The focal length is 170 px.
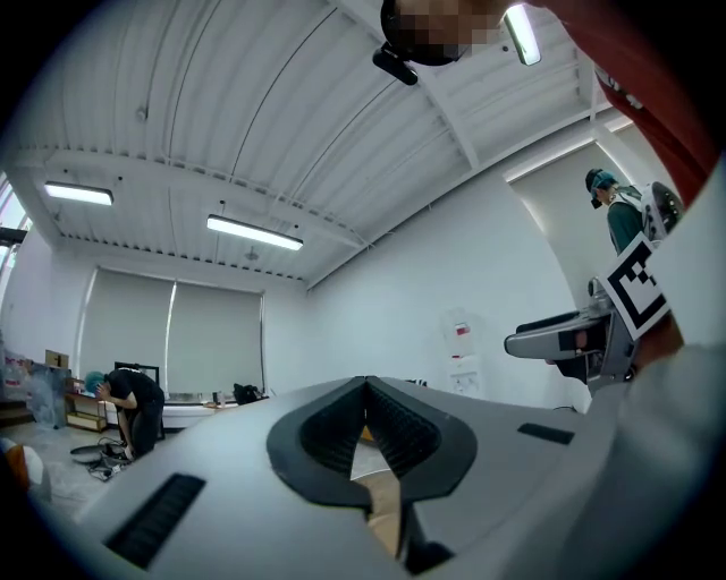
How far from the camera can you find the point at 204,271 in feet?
7.936

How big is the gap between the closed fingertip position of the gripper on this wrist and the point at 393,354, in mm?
2166

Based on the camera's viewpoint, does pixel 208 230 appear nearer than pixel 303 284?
Yes

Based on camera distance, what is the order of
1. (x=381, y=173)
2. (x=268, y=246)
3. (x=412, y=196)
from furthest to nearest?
(x=268, y=246)
(x=412, y=196)
(x=381, y=173)

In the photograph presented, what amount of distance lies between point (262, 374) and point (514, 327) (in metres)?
3.729

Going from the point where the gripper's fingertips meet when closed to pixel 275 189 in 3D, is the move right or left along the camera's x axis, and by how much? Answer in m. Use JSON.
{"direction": "left", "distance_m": 1.039}

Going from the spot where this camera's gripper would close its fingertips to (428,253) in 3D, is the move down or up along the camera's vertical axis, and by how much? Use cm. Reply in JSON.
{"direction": "up", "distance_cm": 52.4}

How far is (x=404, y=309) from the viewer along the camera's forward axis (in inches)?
82.35

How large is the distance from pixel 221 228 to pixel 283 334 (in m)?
2.184

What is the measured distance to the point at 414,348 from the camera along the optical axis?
6.279 ft

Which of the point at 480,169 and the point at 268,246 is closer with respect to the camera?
the point at 480,169

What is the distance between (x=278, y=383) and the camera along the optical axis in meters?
2.764

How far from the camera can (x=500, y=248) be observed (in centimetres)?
137.2

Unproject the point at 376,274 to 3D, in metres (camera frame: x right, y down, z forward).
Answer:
(0.202, -0.263, 2.510)

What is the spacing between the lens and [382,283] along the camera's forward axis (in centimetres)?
239.1

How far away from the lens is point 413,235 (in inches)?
83.44

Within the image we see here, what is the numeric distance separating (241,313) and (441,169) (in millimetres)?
3802

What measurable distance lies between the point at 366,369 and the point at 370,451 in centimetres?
107.9

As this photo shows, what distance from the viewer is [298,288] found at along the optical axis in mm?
3585

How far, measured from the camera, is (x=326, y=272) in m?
3.335

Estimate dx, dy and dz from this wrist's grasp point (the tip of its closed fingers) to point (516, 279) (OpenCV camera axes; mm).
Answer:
(1403, -175, 1143)

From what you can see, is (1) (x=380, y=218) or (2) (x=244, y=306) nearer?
(1) (x=380, y=218)

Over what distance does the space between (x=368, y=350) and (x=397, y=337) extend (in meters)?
0.545

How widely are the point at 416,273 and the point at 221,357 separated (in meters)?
3.377

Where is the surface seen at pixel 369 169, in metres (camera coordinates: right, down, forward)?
(0.075, -1.353, 1.638)

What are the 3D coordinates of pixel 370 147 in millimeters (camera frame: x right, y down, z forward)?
(79, -1436, 1396)

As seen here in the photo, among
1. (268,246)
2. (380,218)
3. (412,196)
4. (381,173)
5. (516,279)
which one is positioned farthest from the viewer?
(268,246)
